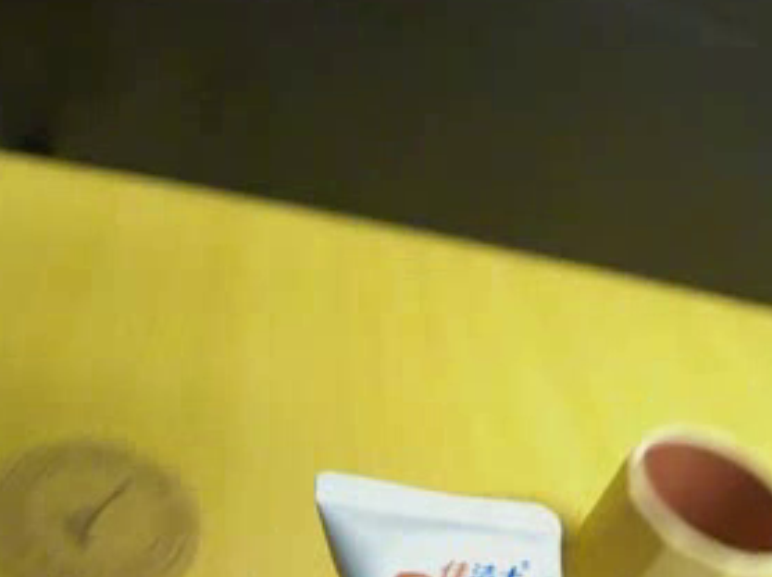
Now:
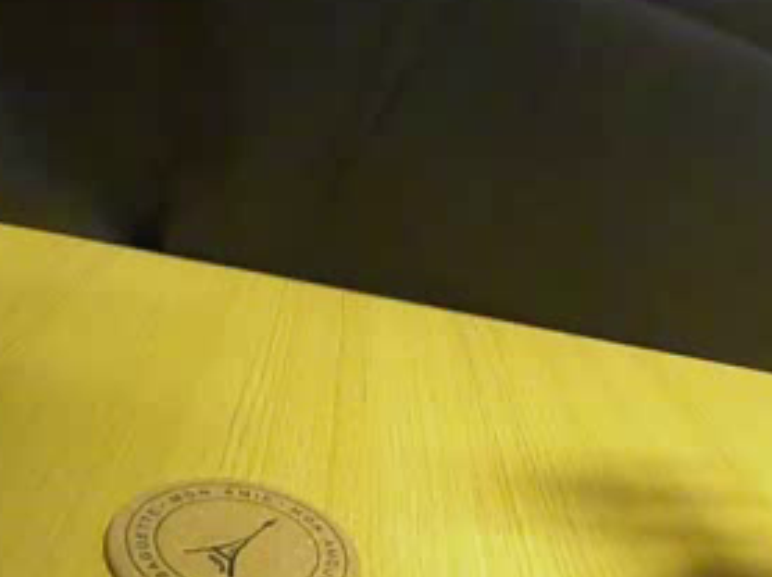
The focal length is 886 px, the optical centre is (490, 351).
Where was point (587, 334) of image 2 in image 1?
[462, 252]
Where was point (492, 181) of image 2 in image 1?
[368, 113]
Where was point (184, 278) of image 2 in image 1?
[69, 204]
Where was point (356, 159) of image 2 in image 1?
[233, 91]
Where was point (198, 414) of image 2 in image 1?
[68, 368]
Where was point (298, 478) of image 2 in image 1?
[153, 436]
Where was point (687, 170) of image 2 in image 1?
[567, 108]
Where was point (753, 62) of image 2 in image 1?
[644, 8]
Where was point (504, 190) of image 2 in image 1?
[379, 121]
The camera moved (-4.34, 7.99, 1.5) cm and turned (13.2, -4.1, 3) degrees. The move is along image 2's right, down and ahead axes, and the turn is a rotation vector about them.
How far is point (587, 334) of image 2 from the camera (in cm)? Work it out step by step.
Same point in image 1: (462, 252)
Lens distortion: too large to triangulate
Depth ≈ 62.2 cm
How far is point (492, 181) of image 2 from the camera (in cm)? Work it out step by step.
Same point in image 1: (368, 113)
Lens distortion: too large to triangulate
Depth ≈ 53.5 cm
